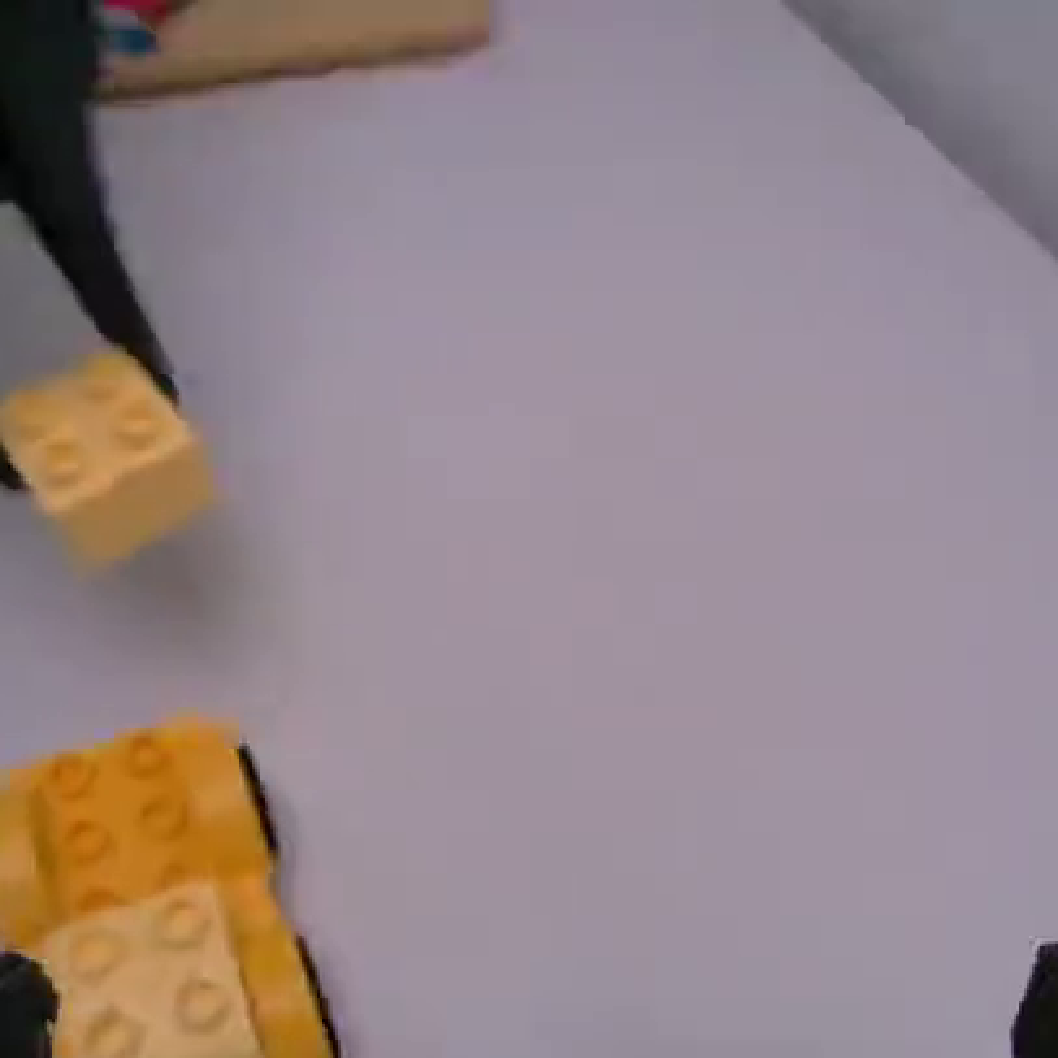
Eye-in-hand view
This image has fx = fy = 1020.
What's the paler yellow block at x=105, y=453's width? I'd put it at 33 mm.
